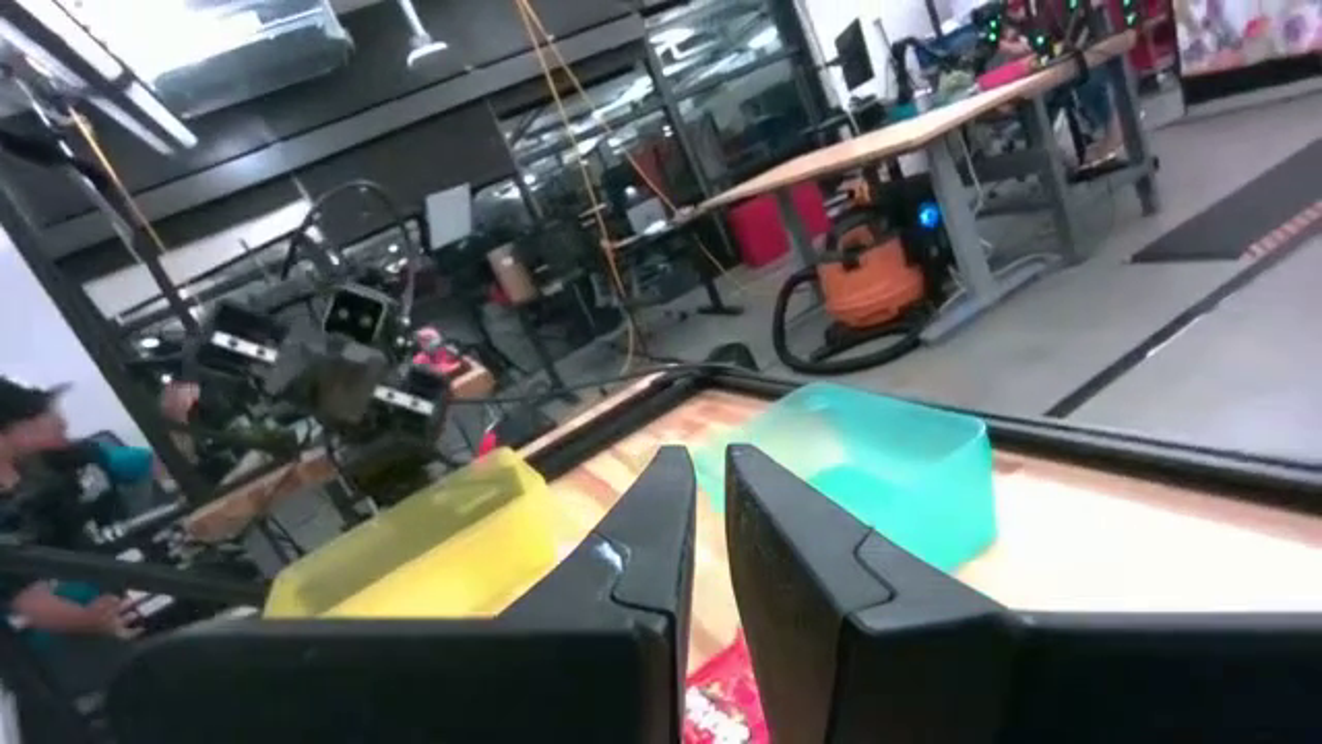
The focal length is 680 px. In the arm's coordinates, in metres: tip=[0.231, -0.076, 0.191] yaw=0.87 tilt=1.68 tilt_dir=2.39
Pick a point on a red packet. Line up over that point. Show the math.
Red packet: pixel (724, 703)
Where the gripper would land: below the image
Gap right in the image ~ -0.054 m
Gap up in the image ~ 0.179 m
Image right, in the arm's axes = (cos(yaw), sin(yaw)) = (cos(0.87), sin(0.87)) = (0.645, 0.764)
Image up, in the arm's axes = (-sin(yaw), cos(yaw)) = (-0.764, 0.645)
Move = gap right * image right + gap up * image up = -0.054 * (0.645, 0.764) + 0.179 * (-0.764, 0.645) = (-0.172, 0.074) m
Goal = tip + move = (0.231, -0.076) + (-0.172, 0.074) = (0.059, -0.002) m
Length of the move = sqrt((-0.172)**2 + 0.074**2) = 0.187 m
Lined up before moving (within 0.02 m)? 0.187 >= 0.02, so no
